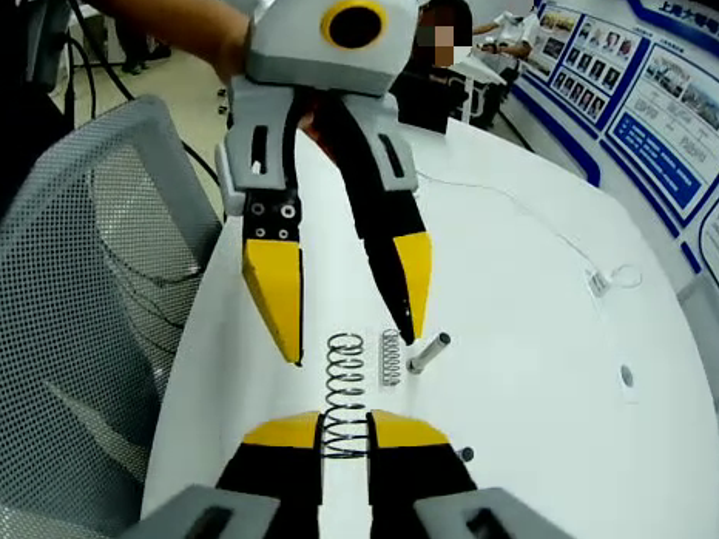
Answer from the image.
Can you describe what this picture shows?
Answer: Two grippers with yellow and black fingers are over a white table with coil springs and small metal parts on it, with a grey chair to the left and display boards on the wall behind.
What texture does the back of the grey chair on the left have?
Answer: It has a mesh texture full of tiny holes.
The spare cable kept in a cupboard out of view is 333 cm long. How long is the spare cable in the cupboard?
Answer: 333 cm long
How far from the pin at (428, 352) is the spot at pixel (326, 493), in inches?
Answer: Around 5.5 inches.
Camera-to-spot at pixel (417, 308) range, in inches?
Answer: Around 5.5 inches.
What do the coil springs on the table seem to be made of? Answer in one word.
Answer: Metal
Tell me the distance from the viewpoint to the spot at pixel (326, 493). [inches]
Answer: Around 7.8 inches.
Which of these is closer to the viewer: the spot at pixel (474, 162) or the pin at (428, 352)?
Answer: The pin at (428, 352).
